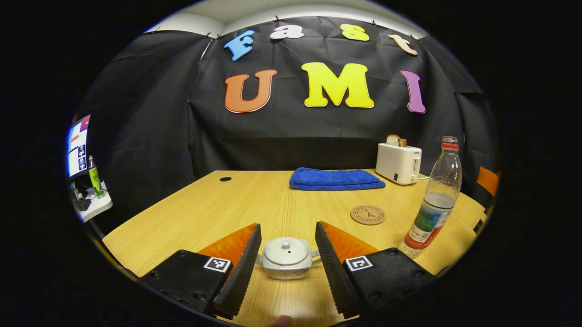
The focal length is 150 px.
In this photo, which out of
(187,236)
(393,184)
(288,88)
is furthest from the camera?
(288,88)

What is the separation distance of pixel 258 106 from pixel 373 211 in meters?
0.69

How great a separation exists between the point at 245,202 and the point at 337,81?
0.71 metres

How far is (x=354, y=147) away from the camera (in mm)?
637

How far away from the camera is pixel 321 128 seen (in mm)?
637

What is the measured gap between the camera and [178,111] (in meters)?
0.63

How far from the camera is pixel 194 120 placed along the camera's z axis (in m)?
0.72

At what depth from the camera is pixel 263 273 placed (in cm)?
15.6

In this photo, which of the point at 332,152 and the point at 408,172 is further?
the point at 332,152

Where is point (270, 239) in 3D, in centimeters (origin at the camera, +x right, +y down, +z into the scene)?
(-3.5, 15.7, 24.5)

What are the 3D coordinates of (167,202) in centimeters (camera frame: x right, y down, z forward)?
(-40.6, 13.4, 34.2)

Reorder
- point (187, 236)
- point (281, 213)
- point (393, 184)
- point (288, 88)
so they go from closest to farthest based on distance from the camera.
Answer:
point (187, 236), point (281, 213), point (393, 184), point (288, 88)

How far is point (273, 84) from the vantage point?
62.3 centimetres

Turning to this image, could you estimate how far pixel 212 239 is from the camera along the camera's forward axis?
225mm

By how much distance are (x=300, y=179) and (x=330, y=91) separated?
49.1 cm

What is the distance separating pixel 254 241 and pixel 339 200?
34.6cm

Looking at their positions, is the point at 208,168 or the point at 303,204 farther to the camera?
the point at 208,168

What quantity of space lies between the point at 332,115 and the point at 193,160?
2.773 feet

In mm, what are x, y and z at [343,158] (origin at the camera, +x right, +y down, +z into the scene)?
(261, -45, 666)

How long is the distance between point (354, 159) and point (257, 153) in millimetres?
490

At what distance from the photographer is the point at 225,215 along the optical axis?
31.9 centimetres

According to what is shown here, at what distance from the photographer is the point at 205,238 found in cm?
22.3

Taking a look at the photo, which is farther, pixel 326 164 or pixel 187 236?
pixel 326 164
